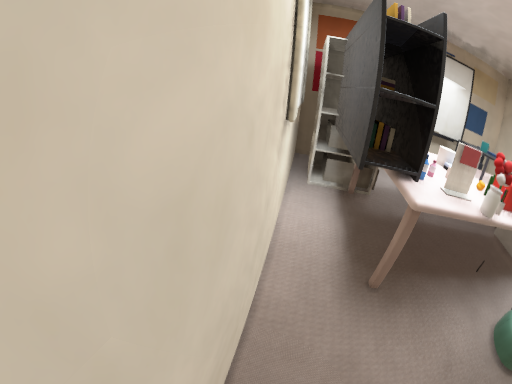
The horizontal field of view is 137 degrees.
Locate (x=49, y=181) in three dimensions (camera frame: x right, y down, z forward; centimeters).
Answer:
(-11.0, -0.6, 7.6)

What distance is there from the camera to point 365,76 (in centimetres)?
113.0

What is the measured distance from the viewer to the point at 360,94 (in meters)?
1.26

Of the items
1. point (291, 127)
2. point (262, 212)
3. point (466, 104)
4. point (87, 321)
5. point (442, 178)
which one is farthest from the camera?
point (466, 104)

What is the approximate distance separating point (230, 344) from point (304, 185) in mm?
2137

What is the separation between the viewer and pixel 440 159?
5.117 ft

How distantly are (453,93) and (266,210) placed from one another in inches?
158.13

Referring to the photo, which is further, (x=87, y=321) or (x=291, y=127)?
(x=291, y=127)

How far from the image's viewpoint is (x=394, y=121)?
1.49 meters

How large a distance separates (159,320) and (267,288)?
3.893 feet

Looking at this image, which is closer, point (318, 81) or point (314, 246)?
point (314, 246)

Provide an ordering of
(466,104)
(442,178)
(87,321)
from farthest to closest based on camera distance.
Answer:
(466,104)
(442,178)
(87,321)

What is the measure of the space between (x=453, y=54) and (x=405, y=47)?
282.5cm

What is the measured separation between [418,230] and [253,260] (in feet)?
6.68

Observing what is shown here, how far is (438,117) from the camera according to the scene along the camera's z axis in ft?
8.52

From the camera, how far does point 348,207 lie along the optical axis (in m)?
2.21

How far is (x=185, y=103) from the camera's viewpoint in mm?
199

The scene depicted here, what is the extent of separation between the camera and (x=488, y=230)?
1.81 metres

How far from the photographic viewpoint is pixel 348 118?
162.3 cm

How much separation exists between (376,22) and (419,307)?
1878 millimetres

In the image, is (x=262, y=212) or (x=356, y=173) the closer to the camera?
(x=262, y=212)

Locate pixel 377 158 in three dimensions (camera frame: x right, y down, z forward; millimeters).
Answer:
(784, -216, 1221)

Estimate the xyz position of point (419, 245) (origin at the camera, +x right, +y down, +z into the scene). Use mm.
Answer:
(1617, 529, 1646)
